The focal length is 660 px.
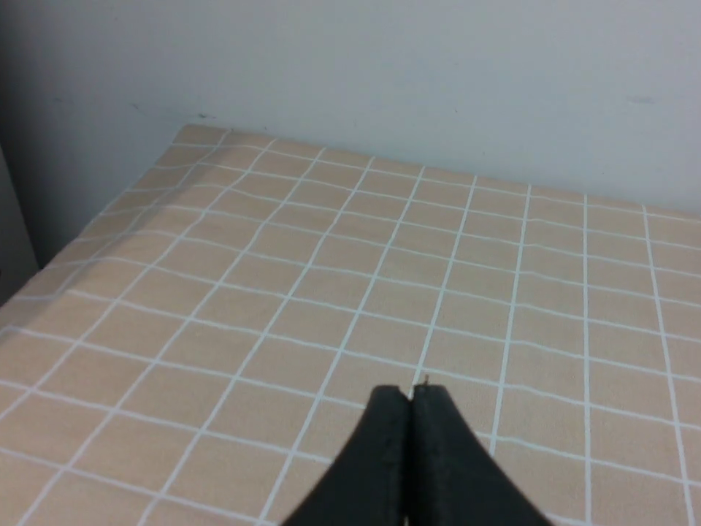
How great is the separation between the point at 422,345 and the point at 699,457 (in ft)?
0.52

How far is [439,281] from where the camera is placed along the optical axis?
0.45m

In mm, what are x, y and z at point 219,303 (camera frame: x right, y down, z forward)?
(-82, 26, 421)

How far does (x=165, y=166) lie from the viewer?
584 mm

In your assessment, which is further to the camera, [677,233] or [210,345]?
[677,233]

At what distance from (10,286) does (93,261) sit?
325 mm

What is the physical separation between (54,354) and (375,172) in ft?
0.98

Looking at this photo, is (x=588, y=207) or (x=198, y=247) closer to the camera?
(x=198, y=247)

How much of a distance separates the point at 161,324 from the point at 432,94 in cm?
30.6

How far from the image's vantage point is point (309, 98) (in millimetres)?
608

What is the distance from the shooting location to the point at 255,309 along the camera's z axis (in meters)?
0.42

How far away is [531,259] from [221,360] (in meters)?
0.23

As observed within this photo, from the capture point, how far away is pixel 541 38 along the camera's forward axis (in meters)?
0.51

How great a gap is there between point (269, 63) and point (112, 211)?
0.19m

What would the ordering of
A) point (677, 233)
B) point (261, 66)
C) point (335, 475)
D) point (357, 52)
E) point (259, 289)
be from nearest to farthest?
point (335, 475) → point (259, 289) → point (677, 233) → point (357, 52) → point (261, 66)

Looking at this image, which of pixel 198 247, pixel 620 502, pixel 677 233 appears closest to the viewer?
pixel 620 502

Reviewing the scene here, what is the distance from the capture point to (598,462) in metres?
0.33

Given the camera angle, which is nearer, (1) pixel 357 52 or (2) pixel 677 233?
(2) pixel 677 233

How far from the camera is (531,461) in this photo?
0.32m

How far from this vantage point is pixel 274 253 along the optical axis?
0.47 meters

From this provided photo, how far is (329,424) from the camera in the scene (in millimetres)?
342

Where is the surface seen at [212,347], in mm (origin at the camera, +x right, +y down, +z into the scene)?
(-79, 49, 388)

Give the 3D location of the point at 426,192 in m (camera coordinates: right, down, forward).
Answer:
(0.064, -0.059, 0.550)
